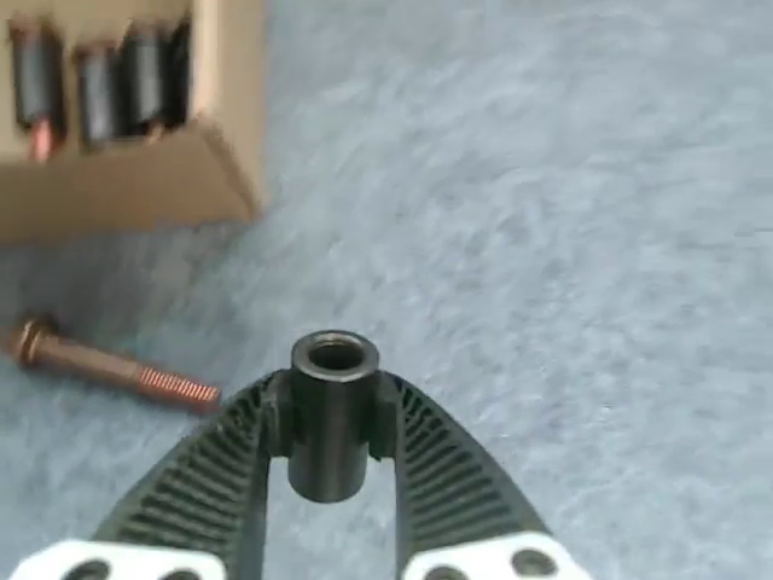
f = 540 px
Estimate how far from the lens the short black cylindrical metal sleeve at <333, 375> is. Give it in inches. Estimated at 4.4 in.
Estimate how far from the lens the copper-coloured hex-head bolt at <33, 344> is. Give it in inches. Estimated at 7.4 in.
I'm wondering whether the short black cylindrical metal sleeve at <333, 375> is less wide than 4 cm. Yes
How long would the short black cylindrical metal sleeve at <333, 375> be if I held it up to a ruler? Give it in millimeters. Looks like 39 mm.
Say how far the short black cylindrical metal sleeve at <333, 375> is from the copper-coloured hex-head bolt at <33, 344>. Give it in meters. Roughly 0.136 m in a straight line.
